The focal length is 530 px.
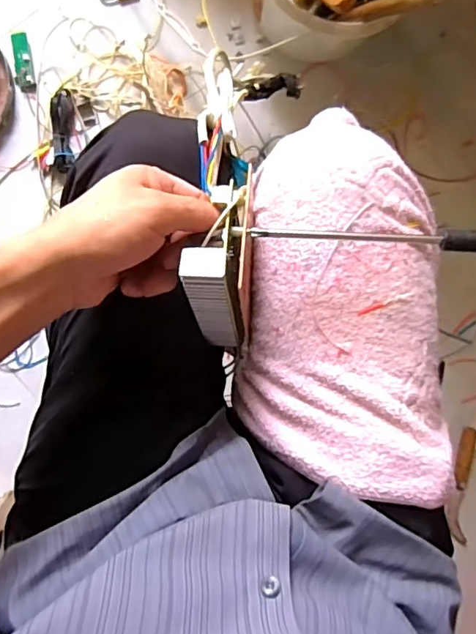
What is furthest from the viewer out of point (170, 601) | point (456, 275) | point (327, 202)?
point (456, 275)

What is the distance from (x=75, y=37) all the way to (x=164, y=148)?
501 mm

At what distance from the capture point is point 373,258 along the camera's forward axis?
1.255ft

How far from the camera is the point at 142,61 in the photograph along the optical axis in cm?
75.6

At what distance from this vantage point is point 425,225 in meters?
0.408

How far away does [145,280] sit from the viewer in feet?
1.117

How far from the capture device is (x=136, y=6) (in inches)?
29.68

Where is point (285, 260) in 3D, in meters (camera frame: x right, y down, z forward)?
(0.035, -0.044, 0.393)

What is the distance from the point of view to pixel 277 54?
2.507 ft

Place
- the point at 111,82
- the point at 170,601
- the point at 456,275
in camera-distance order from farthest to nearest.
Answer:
the point at 456,275, the point at 111,82, the point at 170,601

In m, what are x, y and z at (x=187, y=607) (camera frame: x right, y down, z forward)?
(-0.026, 0.146, 0.288)

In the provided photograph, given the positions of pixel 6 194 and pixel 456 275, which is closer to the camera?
pixel 6 194

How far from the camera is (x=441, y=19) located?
2.677 feet

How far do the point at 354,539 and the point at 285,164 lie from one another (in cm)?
27.4

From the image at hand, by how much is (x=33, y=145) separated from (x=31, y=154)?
0.54 inches

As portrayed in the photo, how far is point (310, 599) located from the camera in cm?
32.7

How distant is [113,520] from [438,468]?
0.769ft

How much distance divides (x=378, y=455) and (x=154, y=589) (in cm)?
17.7

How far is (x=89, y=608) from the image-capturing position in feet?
0.873

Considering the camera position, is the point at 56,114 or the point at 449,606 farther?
the point at 56,114

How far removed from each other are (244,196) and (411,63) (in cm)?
64.4

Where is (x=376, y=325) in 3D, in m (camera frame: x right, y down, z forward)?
(0.099, 0.004, 0.386)

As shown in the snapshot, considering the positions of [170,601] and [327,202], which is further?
[327,202]
